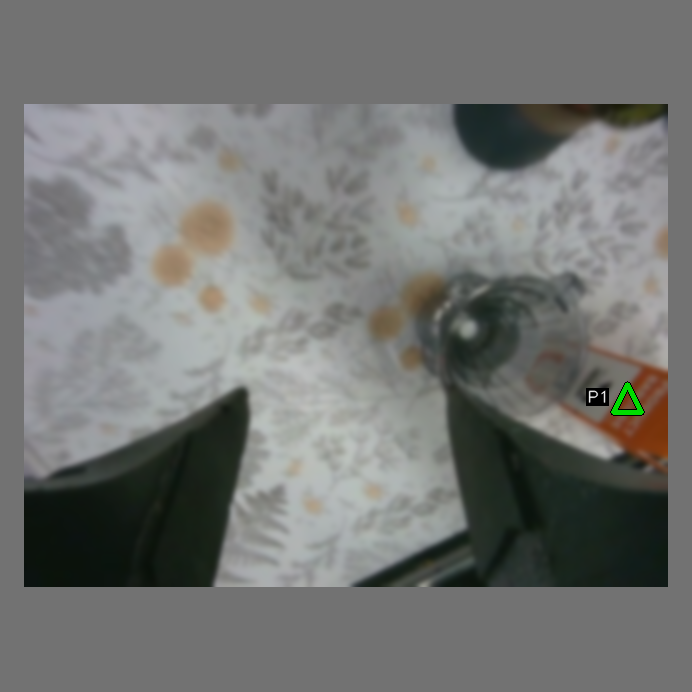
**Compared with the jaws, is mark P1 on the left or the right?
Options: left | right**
right

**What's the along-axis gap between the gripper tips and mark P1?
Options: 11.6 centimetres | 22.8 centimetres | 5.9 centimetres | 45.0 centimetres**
5.9 centimetres

